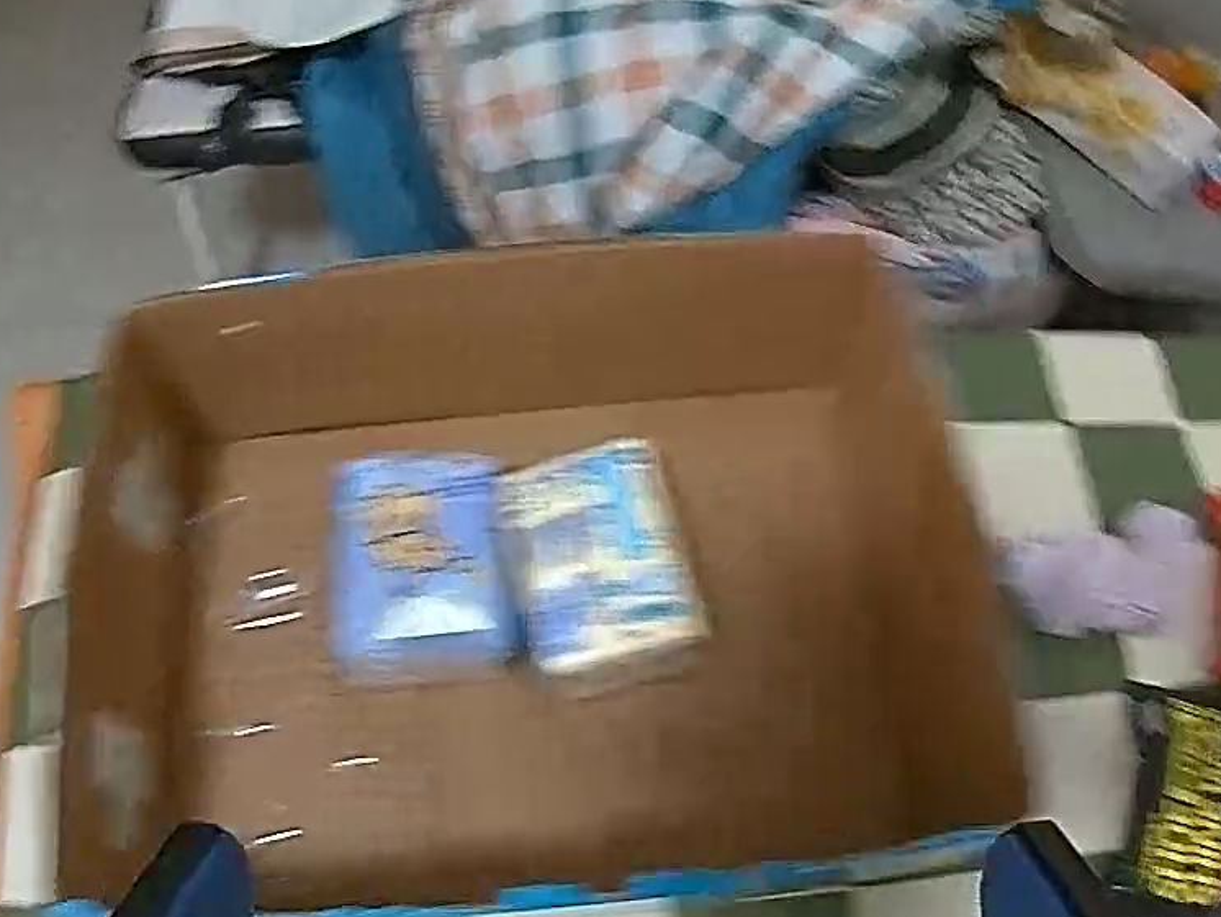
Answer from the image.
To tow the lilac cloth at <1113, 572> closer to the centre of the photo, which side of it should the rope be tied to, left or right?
left
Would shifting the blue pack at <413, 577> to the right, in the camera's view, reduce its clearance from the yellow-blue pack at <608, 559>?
yes
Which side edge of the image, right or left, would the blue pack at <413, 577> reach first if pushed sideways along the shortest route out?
left
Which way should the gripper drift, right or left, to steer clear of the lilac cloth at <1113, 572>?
left
